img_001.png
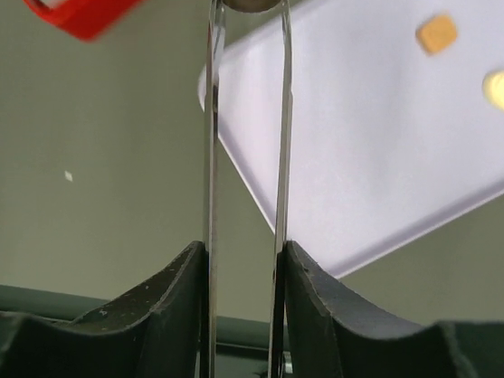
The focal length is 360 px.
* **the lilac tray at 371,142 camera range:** 31.4 centimetres
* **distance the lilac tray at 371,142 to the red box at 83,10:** 25.6 centimetres
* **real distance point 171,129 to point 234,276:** 15.0 centimetres
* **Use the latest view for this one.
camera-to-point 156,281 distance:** 9.7 centimetres
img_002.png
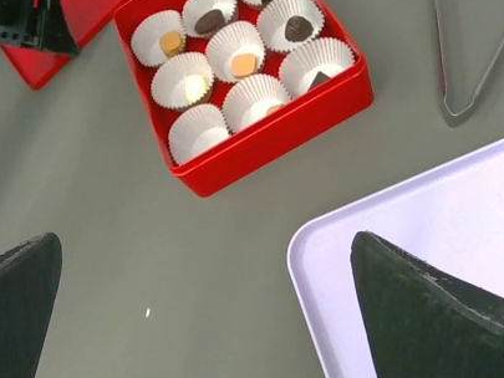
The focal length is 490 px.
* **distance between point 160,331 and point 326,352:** 15.5 centimetres
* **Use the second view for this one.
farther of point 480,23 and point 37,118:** point 37,118
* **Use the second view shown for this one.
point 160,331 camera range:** 44.8 centimetres
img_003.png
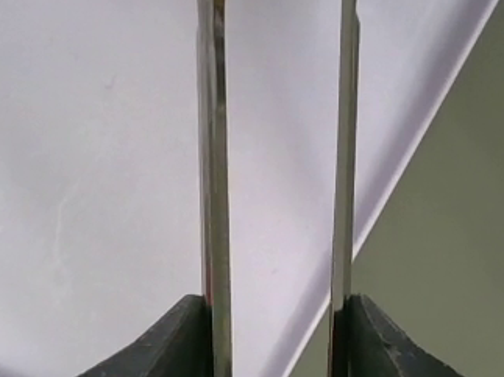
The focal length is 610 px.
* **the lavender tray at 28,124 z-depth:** 24.0 centimetres
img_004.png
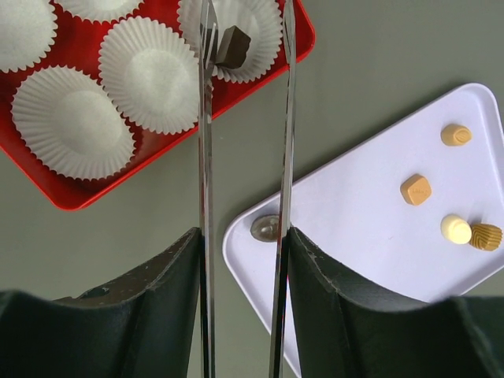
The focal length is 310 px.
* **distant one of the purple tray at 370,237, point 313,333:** the purple tray at 370,237
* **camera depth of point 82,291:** 26.2 centimetres
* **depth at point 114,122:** 22.2 centimetres
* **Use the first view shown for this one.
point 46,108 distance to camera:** 32.7 centimetres
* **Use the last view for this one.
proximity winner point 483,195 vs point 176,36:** point 176,36
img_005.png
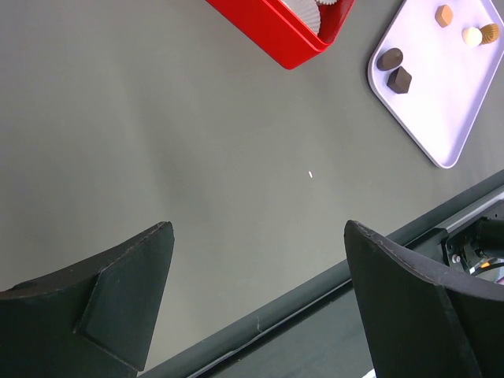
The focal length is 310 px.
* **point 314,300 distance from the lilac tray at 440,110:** 34.7 centimetres
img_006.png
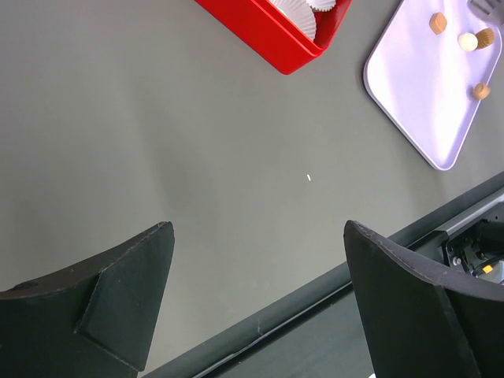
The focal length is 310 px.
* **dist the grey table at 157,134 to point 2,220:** 13.8 centimetres
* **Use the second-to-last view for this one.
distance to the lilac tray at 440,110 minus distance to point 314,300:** 8.9 centimetres
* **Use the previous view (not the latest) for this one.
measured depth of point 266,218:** 33.6 centimetres
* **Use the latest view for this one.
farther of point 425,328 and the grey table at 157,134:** the grey table at 157,134
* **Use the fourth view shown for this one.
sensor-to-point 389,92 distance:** 28.8 centimetres
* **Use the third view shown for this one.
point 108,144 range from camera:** 23.9 centimetres
